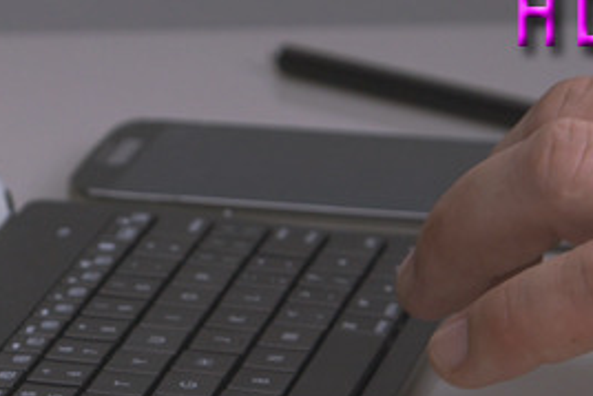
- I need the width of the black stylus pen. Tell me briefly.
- The black stylus pen is approximately 0.9 cm in width.
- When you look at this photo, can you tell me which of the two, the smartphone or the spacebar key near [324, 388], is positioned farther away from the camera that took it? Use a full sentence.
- Comparing the smartphone with the spacebar key near [324, 388], the object at greater depth is the smartphone.
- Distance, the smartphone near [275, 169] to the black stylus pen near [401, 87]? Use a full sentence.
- The 3D distance between the smartphone near [275, 169] and the black stylus pen near [401, 87] comes to 7.9 cm.
